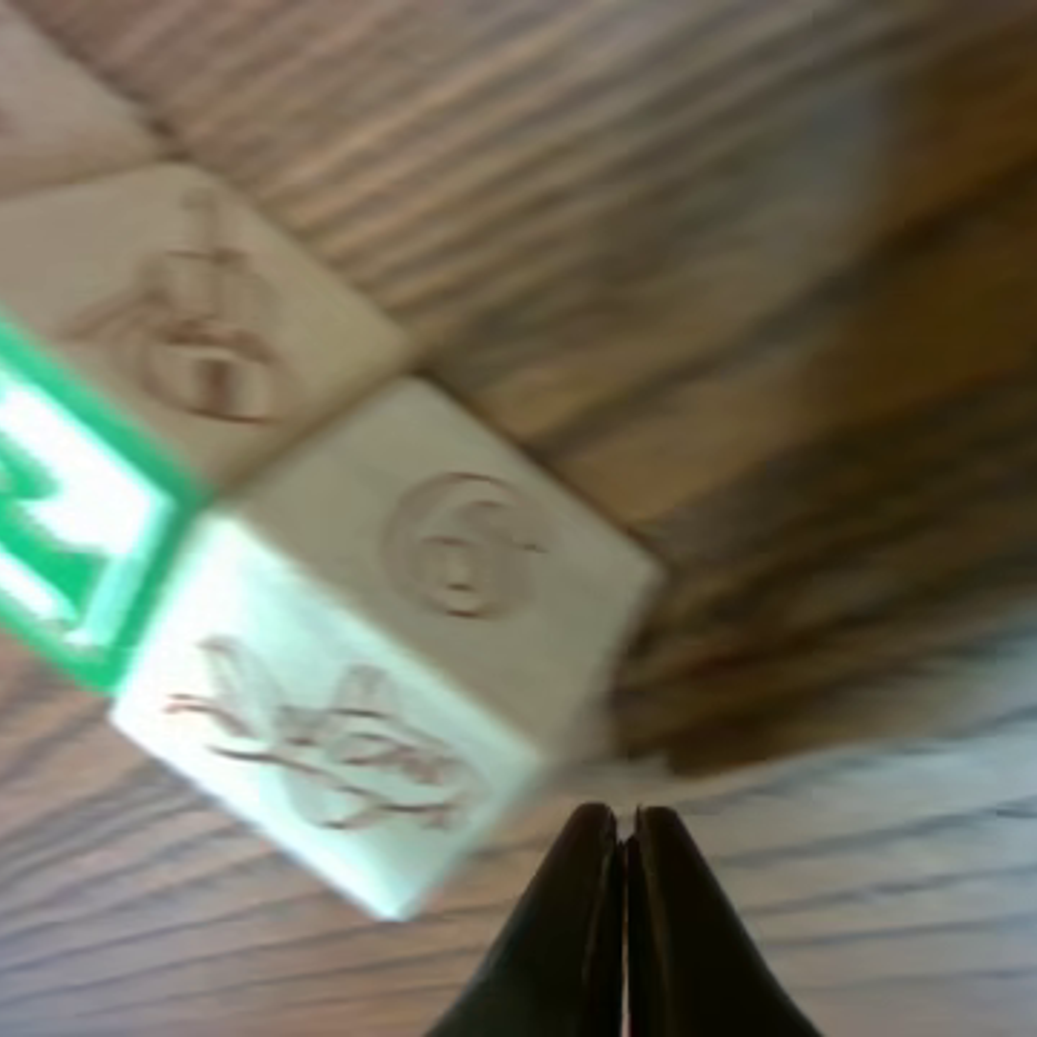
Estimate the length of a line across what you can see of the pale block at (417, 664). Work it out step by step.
True size ≈ 3.0 cm
Edge pixels: (217, 514), (551, 765)
Apparent size = √((551 − 217)² + (765 − 514)²) = 418 px
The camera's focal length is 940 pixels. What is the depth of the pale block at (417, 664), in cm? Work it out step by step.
Depth = focal length × true size ÷ apparent size = 940 × 3.0 ÷ 418 = 6.7 cm
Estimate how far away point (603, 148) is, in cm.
7.6
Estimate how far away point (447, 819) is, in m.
0.072
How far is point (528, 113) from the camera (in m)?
0.076
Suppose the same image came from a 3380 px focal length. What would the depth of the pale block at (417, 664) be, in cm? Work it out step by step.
Depth = focal length × true size ÷ apparent size = 3380 × 3.0 ÷ 418 = 24.3 cm
